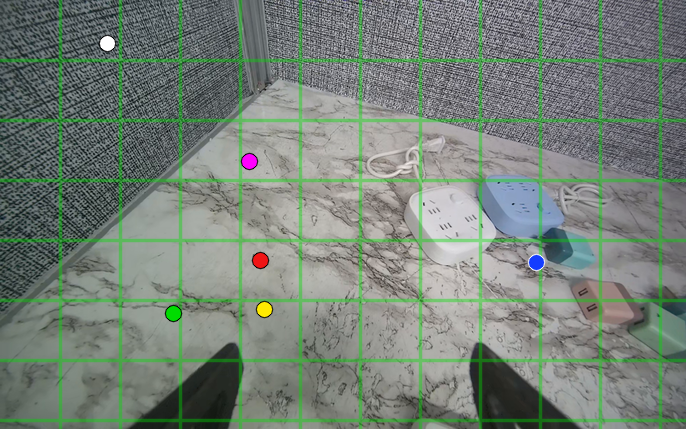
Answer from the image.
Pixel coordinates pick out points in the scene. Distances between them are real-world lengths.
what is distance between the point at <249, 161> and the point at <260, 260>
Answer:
17.2 cm
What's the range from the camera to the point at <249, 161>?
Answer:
37.2 cm
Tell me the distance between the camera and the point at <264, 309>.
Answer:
24.2 cm
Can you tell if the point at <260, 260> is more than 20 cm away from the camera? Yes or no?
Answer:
Yes
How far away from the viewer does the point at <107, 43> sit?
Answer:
28.9 cm
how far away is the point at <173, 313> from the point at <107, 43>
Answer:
31.4 cm
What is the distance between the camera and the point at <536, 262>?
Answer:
32.5 cm
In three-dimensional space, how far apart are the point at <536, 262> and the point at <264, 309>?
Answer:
35.0 cm
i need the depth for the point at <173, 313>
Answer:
22.9 cm
